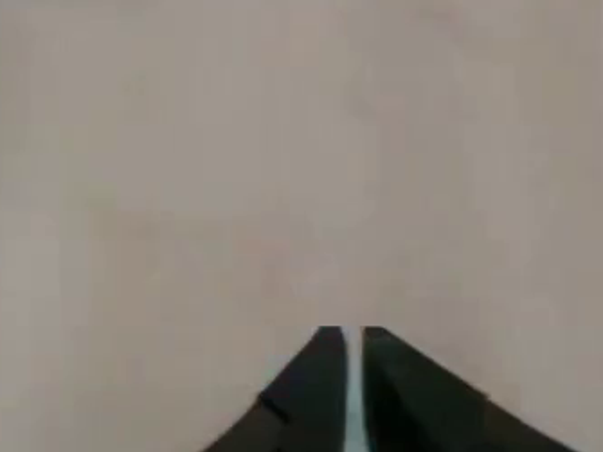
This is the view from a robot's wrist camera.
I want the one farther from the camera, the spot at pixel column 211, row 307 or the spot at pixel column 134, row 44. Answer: The spot at pixel column 134, row 44.
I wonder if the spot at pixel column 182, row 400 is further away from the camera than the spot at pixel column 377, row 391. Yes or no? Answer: Yes.
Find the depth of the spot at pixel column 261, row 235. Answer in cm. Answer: ~19.5 cm.
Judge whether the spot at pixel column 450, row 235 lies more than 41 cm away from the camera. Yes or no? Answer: No.
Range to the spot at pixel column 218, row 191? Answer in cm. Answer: ~20.1 cm.
